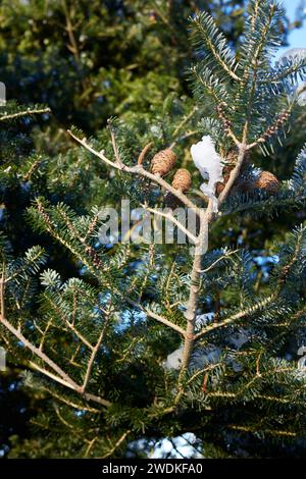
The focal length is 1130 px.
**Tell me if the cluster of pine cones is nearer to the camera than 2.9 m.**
yes

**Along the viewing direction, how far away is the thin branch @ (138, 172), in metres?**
approx. 1.59 m

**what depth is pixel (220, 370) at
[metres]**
approx. 1.63 m

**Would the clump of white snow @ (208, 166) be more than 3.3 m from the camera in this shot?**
no

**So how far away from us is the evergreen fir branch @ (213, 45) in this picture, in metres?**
approx. 1.55 m

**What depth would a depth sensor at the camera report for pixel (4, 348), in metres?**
approx. 1.76 m

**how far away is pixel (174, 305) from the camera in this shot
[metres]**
approx. 1.66 m

